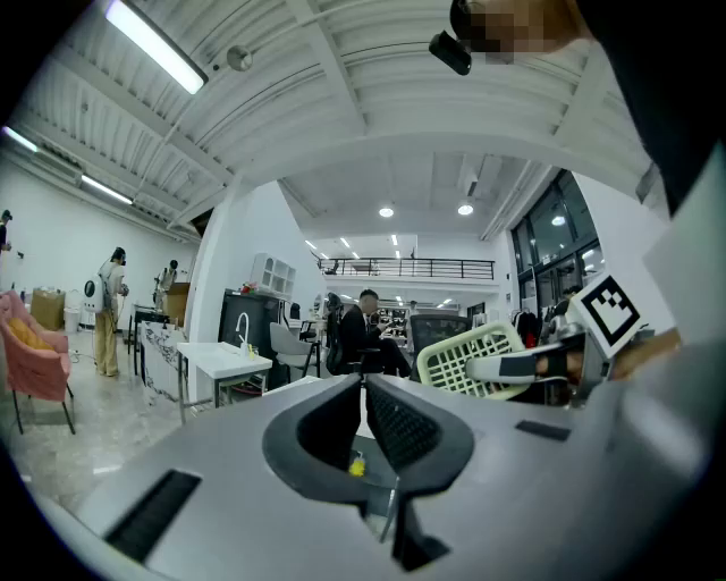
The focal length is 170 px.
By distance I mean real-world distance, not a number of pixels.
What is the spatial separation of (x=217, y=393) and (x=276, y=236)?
10.956 ft

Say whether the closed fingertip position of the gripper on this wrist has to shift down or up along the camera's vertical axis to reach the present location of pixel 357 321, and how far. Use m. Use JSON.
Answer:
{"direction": "down", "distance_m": 0.242}

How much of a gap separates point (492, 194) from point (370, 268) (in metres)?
5.31

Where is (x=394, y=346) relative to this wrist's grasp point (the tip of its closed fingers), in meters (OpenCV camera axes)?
(0.352, 0.553, 1.704)

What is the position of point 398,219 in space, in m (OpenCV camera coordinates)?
(1.527, -2.950, 6.610)

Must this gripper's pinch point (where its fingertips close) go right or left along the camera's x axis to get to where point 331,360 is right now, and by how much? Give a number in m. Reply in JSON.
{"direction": "left", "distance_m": 0.314}

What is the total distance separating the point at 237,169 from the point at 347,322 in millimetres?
2472

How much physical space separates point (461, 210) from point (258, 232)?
6.09 m

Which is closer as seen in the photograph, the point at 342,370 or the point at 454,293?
the point at 342,370

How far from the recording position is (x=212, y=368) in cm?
78.3

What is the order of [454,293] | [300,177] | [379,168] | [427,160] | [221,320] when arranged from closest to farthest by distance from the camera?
[221,320], [427,160], [379,168], [300,177], [454,293]

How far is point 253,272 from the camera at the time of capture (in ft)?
9.46

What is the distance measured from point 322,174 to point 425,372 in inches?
258.72

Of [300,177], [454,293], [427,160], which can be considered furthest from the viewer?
[454,293]

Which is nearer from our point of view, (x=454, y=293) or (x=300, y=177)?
(x=300, y=177)

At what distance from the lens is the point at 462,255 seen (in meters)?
6.22

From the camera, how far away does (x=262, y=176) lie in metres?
1.63

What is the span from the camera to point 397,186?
5441mm

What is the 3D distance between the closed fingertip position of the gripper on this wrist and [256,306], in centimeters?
179.9

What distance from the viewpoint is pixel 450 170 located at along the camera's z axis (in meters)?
4.37

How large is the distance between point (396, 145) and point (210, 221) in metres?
2.73

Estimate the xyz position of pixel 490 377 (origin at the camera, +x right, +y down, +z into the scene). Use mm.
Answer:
(123, 82, 130)

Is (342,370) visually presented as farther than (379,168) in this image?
No

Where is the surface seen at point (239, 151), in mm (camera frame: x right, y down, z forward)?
(-1448, -1676, 1442)

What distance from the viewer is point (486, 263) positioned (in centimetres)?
586.6

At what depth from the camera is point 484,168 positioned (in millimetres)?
3543

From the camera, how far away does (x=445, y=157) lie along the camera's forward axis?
3957 millimetres
